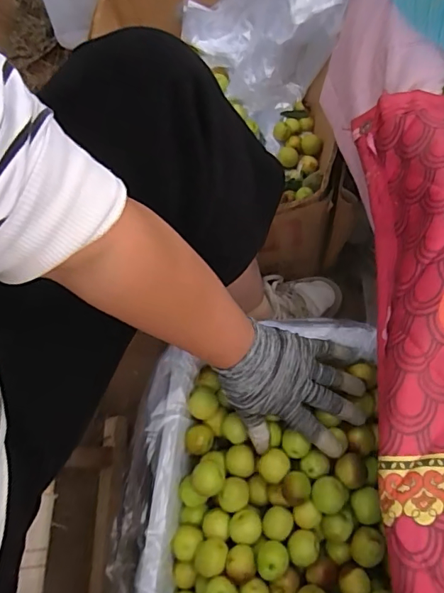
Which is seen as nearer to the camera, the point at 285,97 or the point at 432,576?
the point at 432,576

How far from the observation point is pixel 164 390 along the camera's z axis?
527mm

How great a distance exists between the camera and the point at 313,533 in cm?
47.9

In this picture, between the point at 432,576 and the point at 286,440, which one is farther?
the point at 286,440

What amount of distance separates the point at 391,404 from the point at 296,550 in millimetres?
216

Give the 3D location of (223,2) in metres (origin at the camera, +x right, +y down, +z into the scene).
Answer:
(0.007, -0.530, 0.810)

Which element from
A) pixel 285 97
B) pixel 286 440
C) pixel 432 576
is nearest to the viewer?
pixel 432 576

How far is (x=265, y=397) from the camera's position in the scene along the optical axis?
478 millimetres

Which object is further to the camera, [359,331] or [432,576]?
[359,331]

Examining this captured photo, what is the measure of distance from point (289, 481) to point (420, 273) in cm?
25.3

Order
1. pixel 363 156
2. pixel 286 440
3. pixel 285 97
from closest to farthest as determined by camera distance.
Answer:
pixel 363 156, pixel 286 440, pixel 285 97

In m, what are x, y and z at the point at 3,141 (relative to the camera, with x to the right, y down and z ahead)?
(-0.099, -0.073, 0.227)

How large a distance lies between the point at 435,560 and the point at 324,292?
47.8 cm

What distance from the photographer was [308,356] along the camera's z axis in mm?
492

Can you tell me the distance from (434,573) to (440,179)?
29.3 centimetres

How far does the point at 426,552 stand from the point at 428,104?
1.212ft

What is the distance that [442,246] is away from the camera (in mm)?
358

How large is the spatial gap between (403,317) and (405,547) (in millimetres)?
162

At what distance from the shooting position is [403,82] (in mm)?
441

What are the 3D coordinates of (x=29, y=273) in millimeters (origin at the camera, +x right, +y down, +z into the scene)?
(-108, -15, 286)

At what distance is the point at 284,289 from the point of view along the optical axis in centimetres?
74.1

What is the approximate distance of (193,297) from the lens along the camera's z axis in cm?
35.3

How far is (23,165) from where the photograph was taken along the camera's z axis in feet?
0.773
